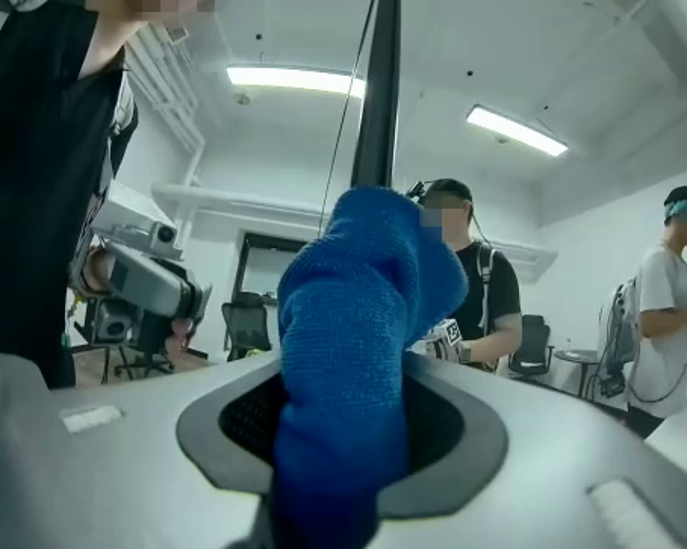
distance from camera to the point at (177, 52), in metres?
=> The depth is 1.156 m.
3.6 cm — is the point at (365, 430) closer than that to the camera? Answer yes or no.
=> No
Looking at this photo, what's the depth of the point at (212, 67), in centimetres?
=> The point at (212, 67) sits about 145.1 cm away.
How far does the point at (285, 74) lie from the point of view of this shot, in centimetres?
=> About 124.9 cm from the camera.
